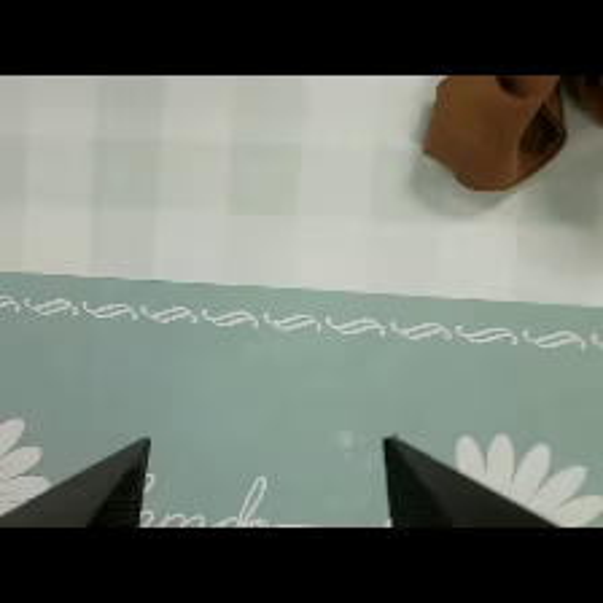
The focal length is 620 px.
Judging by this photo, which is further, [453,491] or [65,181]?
[65,181]

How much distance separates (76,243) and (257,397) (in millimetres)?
137

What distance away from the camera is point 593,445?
0.329 metres

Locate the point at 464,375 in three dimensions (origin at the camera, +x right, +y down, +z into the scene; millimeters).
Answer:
(110, 22, 335)

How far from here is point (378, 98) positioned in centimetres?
33.0

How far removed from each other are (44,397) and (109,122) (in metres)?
0.164

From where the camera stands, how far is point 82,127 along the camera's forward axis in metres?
0.351

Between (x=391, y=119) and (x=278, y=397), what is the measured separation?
163 millimetres

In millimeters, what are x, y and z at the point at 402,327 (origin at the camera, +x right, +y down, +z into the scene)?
(77, -4, 338)

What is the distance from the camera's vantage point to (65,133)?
353 millimetres

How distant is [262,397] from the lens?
0.349 m

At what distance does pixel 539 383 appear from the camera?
0.331m

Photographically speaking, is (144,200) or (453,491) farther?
(144,200)

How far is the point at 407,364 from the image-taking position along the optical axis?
339mm

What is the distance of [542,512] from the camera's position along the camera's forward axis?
13.11 inches

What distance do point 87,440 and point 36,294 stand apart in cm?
9.1

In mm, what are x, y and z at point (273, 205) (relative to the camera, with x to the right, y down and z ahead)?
(6, -72, 342)

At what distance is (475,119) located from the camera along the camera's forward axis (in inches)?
11.41

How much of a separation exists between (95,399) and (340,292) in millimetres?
157

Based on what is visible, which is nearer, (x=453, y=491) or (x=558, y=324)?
(x=453, y=491)

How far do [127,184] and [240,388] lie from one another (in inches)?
5.24
